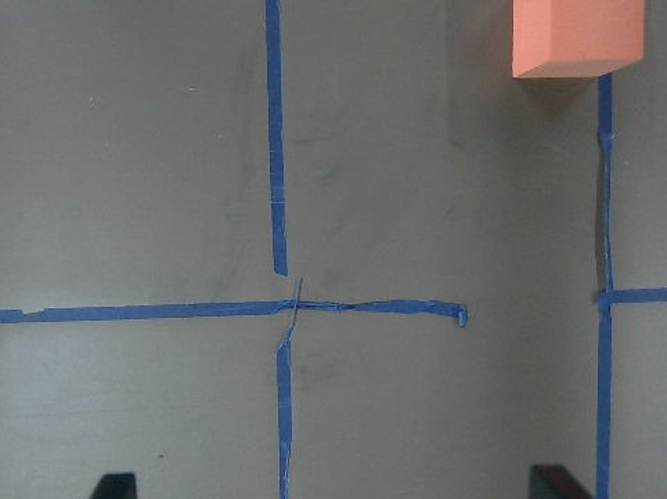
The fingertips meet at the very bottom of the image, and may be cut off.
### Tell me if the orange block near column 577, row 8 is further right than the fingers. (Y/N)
Y

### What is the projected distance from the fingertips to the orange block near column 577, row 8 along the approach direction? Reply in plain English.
Along the tool axis, the orange block near column 577, row 8 sits beyond the tool tip by 26.3 cm.

